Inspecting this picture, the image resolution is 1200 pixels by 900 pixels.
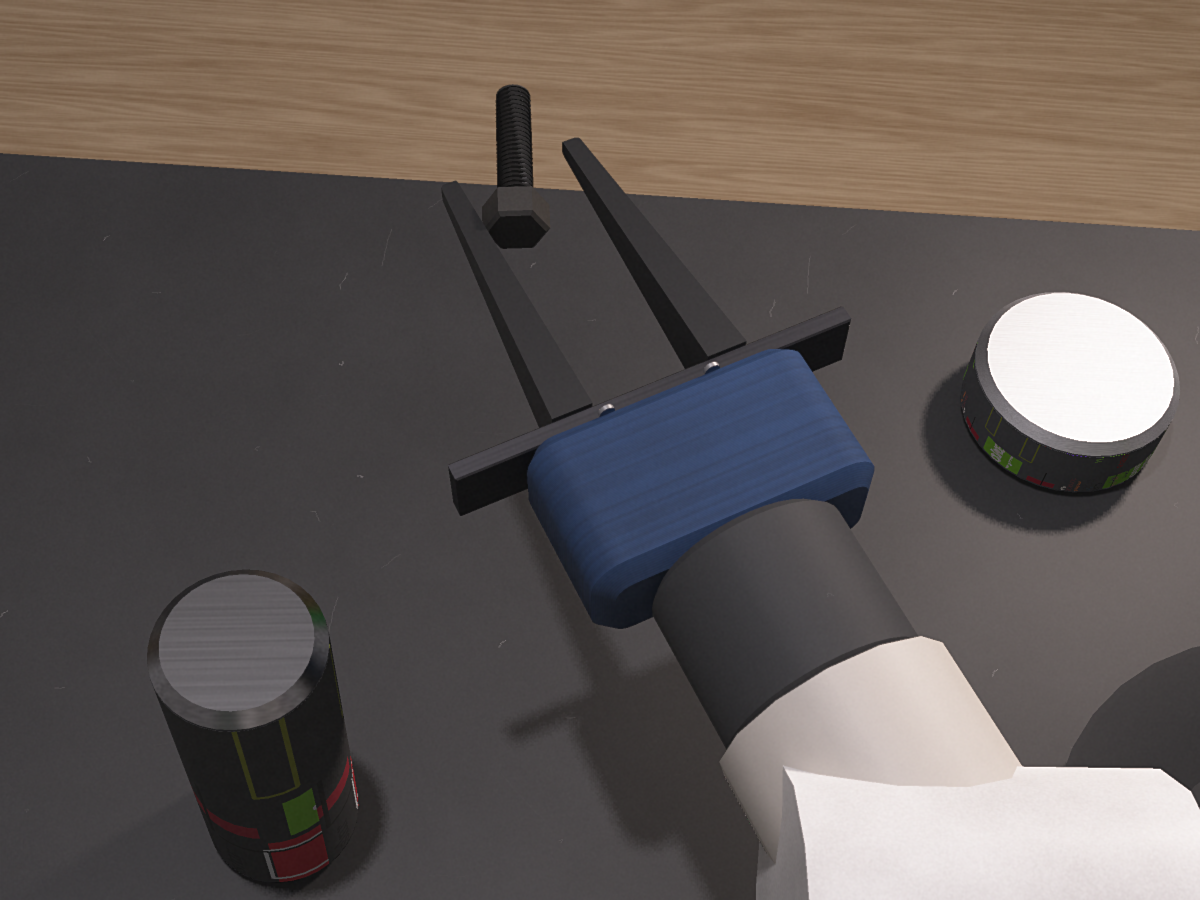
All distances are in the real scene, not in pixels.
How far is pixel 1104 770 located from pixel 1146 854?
0.037 m

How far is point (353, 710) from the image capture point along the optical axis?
2.045ft

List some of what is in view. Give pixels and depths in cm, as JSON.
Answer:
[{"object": "bolt", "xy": [515, 192], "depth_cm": 52.5}]

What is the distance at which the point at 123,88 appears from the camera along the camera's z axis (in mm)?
1684

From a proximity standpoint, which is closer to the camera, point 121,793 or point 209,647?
point 209,647

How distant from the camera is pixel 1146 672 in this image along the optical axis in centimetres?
62.9

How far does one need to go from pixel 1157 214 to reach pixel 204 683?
1.389 m

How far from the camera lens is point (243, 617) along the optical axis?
1.617 feet

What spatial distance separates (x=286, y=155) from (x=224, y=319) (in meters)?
0.961

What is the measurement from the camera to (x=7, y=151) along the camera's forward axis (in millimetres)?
1628

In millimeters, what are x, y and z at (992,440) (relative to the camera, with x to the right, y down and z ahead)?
(163, -4, 691)

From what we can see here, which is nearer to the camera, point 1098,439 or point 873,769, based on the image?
point 873,769

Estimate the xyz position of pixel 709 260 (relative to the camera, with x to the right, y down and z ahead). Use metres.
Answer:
(0.050, -0.086, 0.757)

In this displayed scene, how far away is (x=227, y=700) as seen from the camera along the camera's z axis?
478mm

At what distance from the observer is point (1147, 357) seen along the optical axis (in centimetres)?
69.3

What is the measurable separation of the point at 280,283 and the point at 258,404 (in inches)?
2.60

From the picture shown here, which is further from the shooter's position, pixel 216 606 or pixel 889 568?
pixel 889 568

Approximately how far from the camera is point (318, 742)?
1.678ft
